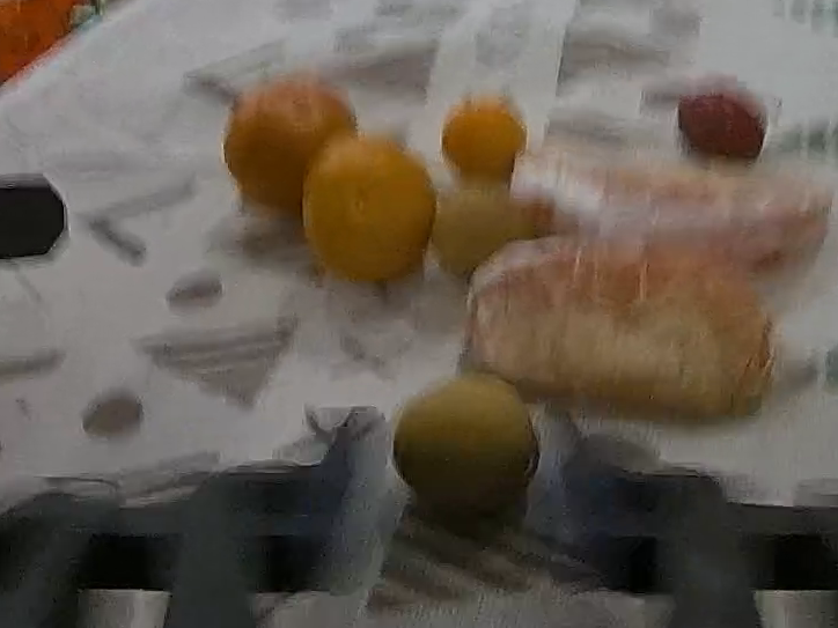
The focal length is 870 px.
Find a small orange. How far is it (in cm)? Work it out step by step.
Location: (483, 135)
Endpoints: (442, 134), (525, 141)
Apparent size = √((525 − 442)² + (141 − 134)²) = 83 px
Physical size ≈ 2.4 cm
Depth = focal length × physical size ÷ apparent size = 870 × 2.4 ÷ 83 = 25.2 cm
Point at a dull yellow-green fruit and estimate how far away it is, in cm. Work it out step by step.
Location: (463, 438)
Endpoints: (406, 481), (530, 419)
Apparent size = √((530 − 406)² + (481 − 419)²) = 139 px
Physical size ≈ 2.2 cm
Depth = focal length × physical size ÷ apparent size = 870 × 2.2 ÷ 139 = 13.8 cm
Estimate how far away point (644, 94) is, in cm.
27.2
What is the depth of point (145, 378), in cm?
21.4
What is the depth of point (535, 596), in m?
0.144
